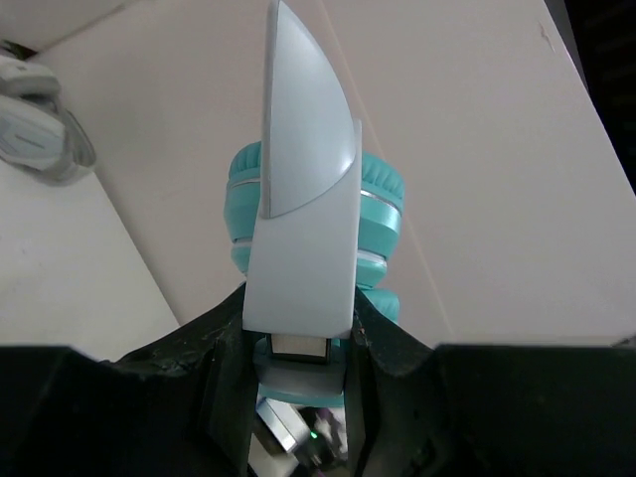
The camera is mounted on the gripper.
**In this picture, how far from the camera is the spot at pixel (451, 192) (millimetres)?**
around 762 mm

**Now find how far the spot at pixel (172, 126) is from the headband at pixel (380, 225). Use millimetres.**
around 761 mm

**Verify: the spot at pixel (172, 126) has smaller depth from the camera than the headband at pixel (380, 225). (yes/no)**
no

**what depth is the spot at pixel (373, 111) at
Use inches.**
around 29.0 in

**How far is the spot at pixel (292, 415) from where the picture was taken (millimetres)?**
around 284 mm

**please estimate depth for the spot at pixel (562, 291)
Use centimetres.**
around 79.4 cm

